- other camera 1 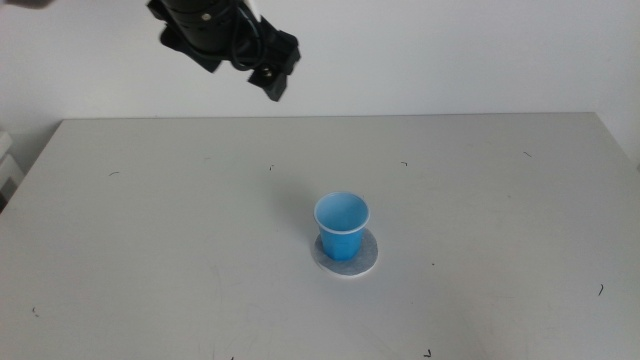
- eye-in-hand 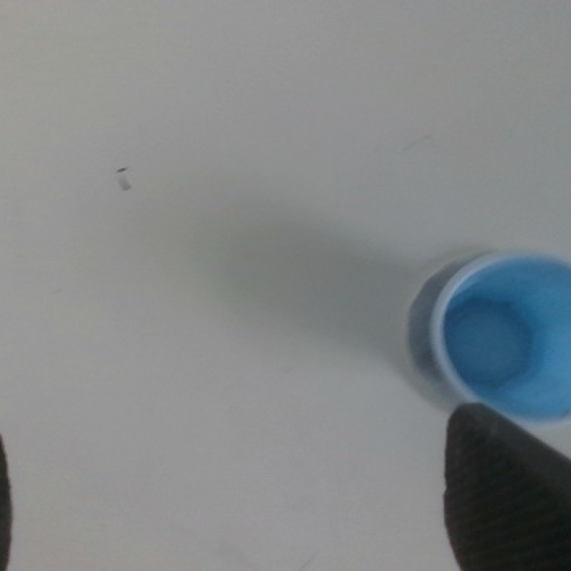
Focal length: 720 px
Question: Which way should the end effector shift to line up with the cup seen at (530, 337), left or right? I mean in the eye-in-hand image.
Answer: right

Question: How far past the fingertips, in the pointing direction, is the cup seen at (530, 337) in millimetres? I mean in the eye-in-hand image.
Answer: 223 millimeters

